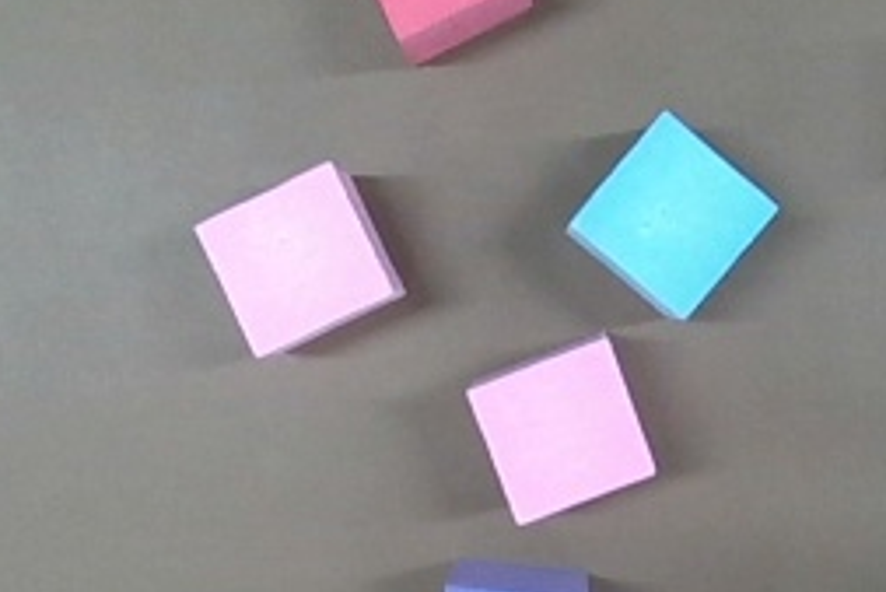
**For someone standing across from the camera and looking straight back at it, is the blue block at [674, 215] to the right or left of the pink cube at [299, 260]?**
left

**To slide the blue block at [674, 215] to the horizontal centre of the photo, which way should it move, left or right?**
left

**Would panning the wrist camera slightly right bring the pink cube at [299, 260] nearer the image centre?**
no

